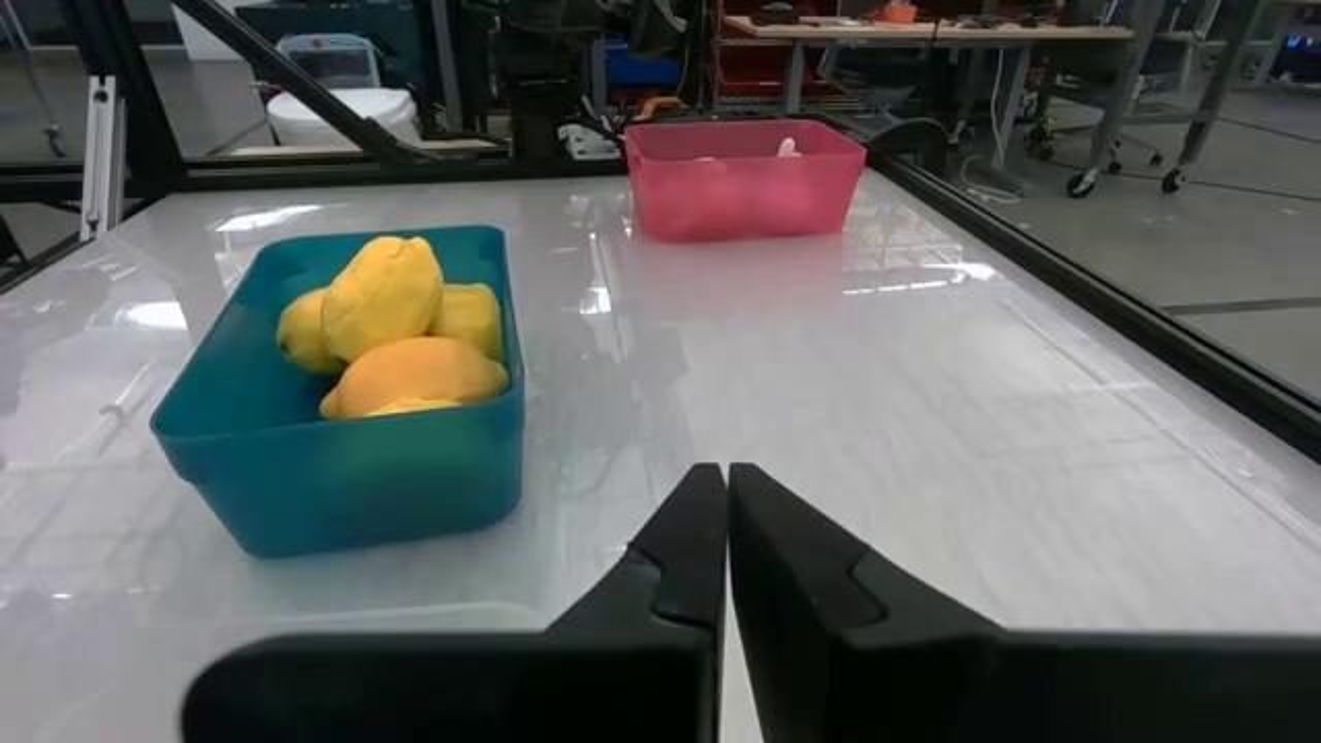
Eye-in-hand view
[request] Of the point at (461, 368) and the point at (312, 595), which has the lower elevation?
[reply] the point at (312, 595)
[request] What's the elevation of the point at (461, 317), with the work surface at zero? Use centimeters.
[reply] 4.3 cm
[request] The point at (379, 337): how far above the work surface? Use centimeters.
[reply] 4.8 cm
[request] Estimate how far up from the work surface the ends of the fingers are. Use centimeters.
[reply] 12.9 cm
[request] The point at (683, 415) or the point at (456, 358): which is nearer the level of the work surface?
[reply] the point at (683, 415)
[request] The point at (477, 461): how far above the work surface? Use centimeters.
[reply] 3.9 cm
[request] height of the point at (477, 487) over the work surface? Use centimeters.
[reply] 2.5 cm
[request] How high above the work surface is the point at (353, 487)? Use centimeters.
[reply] 3.6 cm
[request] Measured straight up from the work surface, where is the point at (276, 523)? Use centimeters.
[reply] 2.3 cm
